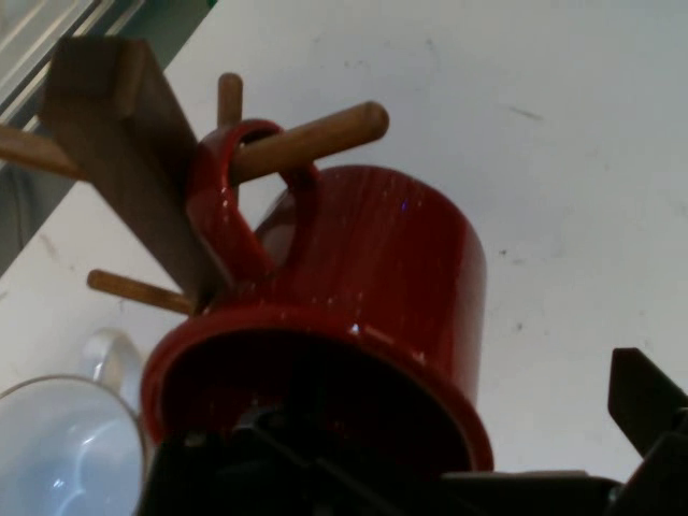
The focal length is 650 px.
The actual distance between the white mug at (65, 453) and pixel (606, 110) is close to four hundred fifty-four millimetres.
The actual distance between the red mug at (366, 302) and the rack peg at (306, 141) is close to forty-one millimetres.
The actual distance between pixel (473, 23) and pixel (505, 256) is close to two hundred seventeen millimetres.
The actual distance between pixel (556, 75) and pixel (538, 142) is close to sixty-five millimetres.
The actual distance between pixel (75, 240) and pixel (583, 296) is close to three hundred seventy-three millimetres.
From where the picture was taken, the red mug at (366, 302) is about one hundred fifty-eight millimetres away.
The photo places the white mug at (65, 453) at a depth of four hundred eighteen millimetres.
